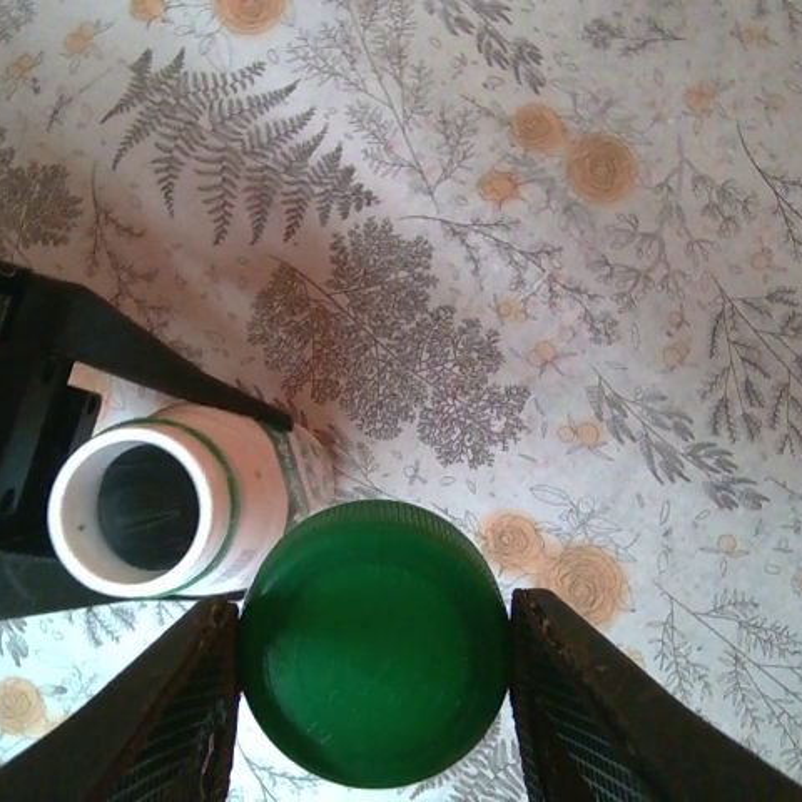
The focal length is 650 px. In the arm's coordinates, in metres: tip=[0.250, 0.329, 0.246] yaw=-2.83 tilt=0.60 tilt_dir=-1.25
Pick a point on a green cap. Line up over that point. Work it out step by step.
Green cap: pixel (373, 644)
Spot straight below the gripper: (377, 624)
Gap right in the picture ≈ -0.001 m
Gap up in the picture ≈ -0.002 m
Picture right, in the arm's axes = (cos(yaw), sin(yaw)) = (cos(-2.83), sin(-2.83)) = (-0.952, -0.307)
Picture up, in the arm's axes = (-sin(yaw), cos(yaw)) = (0.307, -0.952)
Move = gap right × picture right + gap up × picture up = -0.001 × (-0.952, -0.307) + (-0.002) × (0.307, -0.952) = (0.000, 0.002) m
New position = tip + move = (0.250, 0.329) + (0.000, 0.002) = (0.250, 0.331) m
Length of the move = √(0.000² + 0.002²) = 0.002 m
Lined up already (within 0.02 m)? 0.002 < 0.02, so yes
